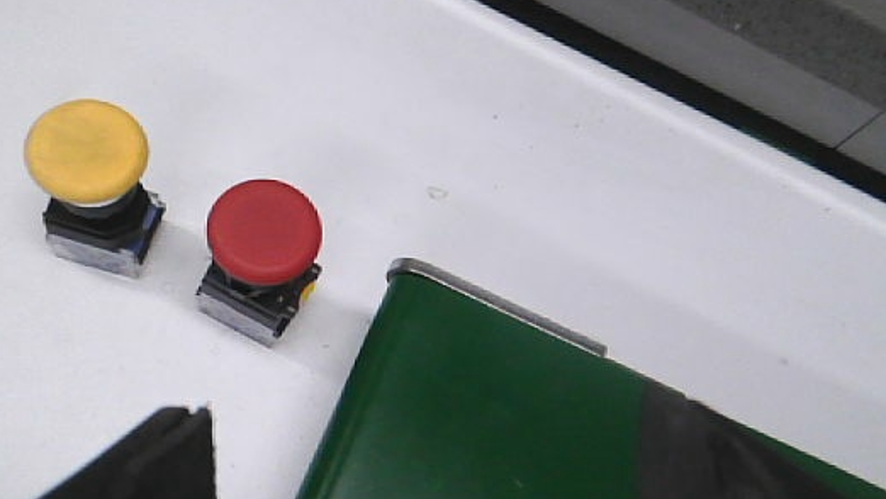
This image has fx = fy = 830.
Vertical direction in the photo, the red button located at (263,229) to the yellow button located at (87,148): up.
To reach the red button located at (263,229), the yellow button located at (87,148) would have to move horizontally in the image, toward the right.
